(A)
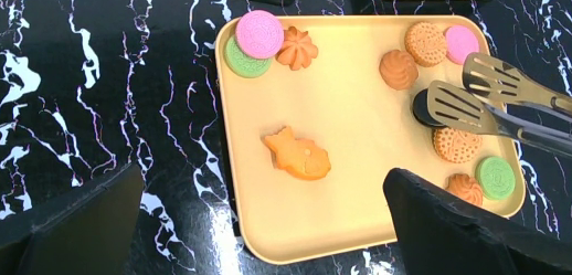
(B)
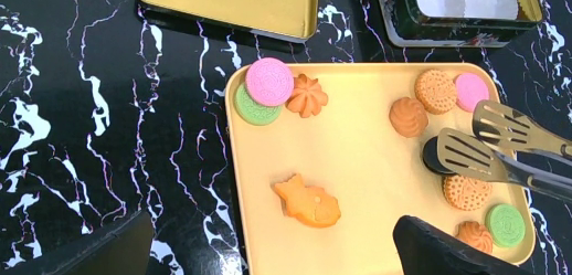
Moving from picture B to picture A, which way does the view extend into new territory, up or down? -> down
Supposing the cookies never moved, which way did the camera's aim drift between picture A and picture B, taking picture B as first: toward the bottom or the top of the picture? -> the bottom
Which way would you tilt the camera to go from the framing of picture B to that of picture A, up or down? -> down
